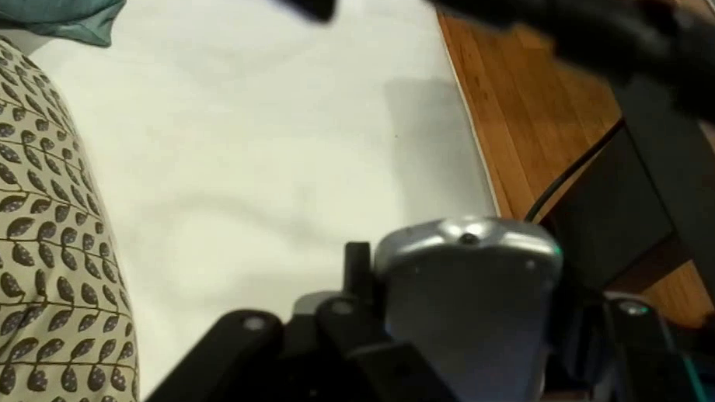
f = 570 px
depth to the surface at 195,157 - 55.4 cm
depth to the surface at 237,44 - 63.5 cm
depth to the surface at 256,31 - 65.0 cm
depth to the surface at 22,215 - 39.1 cm
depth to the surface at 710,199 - 36.9 cm
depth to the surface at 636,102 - 43.7 cm
